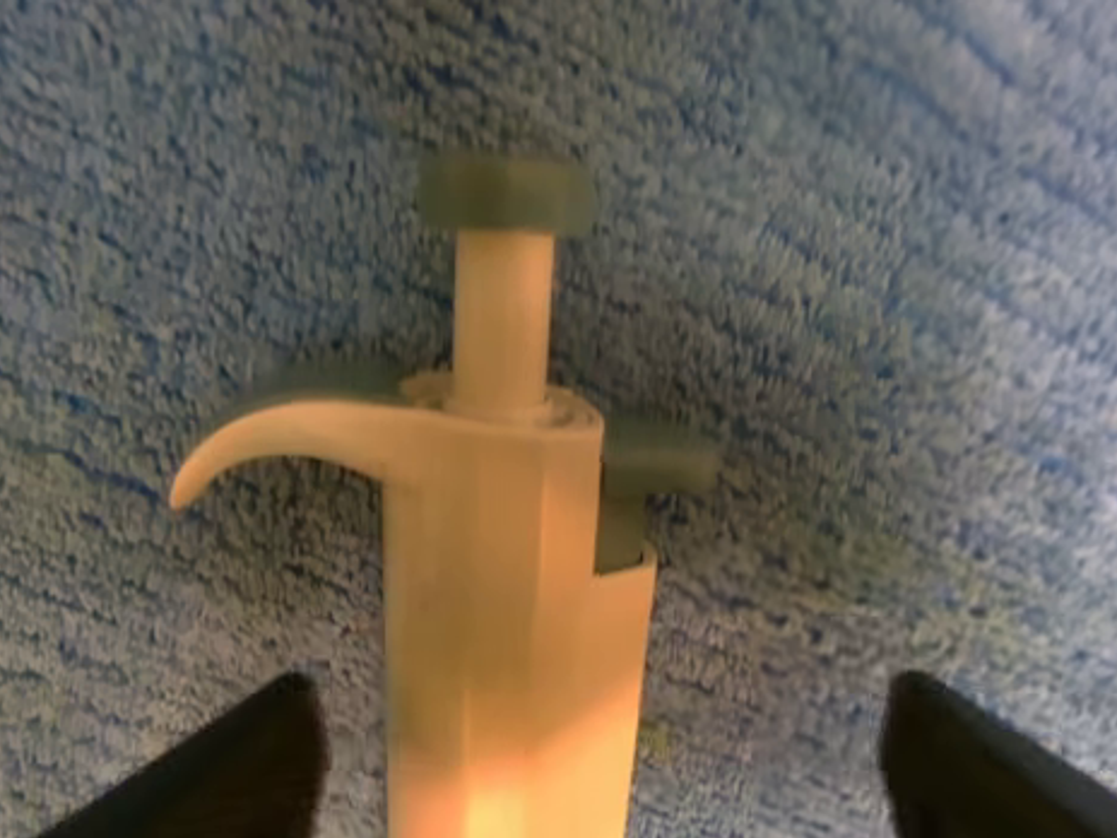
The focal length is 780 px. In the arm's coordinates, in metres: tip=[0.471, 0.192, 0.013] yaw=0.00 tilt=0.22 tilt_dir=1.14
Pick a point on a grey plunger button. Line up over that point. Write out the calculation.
Grey plunger button: at (528, 193)
Where the gripper would land: (585, 714)
Gap right in the picture ≈ -0.006 m
Gap up in the picture ≈ 0.063 m
Picture right, in the arm's axes = (cos(yaw), sin(yaw)) = (cos(0.00), sin(0.00)) = (1.000, 0.000)
Picture up, in the arm's axes = (-sin(yaw), cos(yaw)) = (0.000, 1.000)
Move = gap right × picture right + gap up × picture up = -0.006 × (1.000, 0.000) + 0.063 × (0.000, 1.000) = (-0.006, 0.063) m
Goal = tip + move = (0.471, 0.192) + (-0.006, 0.063) = (0.465, 0.255) m
Distance to move = √((-0.006)² + 0.063²) = 0.063 m
Lined up before the move (within 0.02 m)? 0.063 ≥ 0.02, so no
